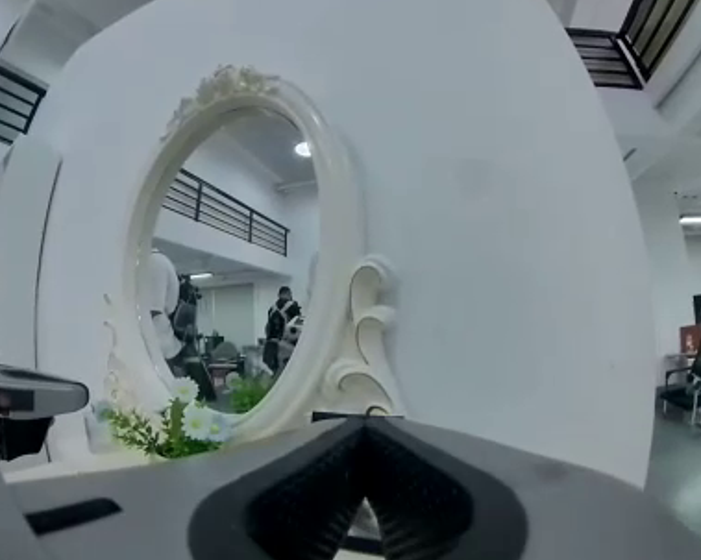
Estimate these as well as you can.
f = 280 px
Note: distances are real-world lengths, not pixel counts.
Query: Please compute the straight-line distance between the spot at pixel (559, 178) and the spot at pixel (180, 89). Reply in plain English.
Result: Between the spot at pixel (559, 178) and the spot at pixel (180, 89), the distance is 845 mm.
Query: Distance from camera: which is greater, the spot at pixel (108, 320) or the spot at pixel (559, 178)? Reply in plain English.
Result: Looking at the spot at pixel (108, 320) and the spot at pixel (559, 178), the one further back is the spot at pixel (108, 320).
Query: Depth order question: does the spot at pixel (357, 206) come after the spot at pixel (167, 244) going away from the camera?
Result: No.
Query: distance camera the spot at pixel (483, 405)
Reply in plain English.
Result: The scene depth at the spot at pixel (483, 405) is 313 mm.
Query: how far is the spot at pixel (108, 320) from the spot at pixel (167, 244) in real life
Reply in plain English.
Result: The spot at pixel (167, 244) and the spot at pixel (108, 320) are 222 mm apart.
Query: What's the camera-distance offset of the spot at pixel (180, 89) beyond the spot at pixel (211, 91)? Reply in plain English.
Result: The offset in depth of the spot at pixel (180, 89) relative to the spot at pixel (211, 91) is 96 mm.
